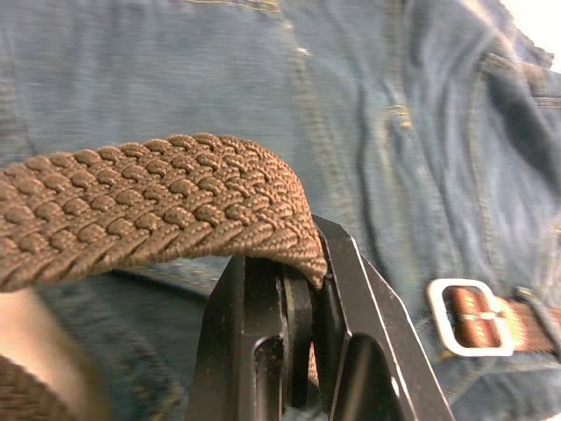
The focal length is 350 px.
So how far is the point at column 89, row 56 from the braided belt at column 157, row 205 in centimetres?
That's roughly 13.9 cm.
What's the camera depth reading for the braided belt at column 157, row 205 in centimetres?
It's roughly 5.9 cm from the lens.
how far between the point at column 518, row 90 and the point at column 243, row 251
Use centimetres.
Approximately 36.7 cm.
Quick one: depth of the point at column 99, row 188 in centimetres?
It's 6.0 cm away.
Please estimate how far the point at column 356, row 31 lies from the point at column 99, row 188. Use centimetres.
About 24.8 cm.
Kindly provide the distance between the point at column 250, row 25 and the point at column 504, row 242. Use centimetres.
Somewhere around 25.1 cm.
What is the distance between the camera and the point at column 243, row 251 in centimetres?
The point at column 243, row 251 sits about 6.0 cm away.
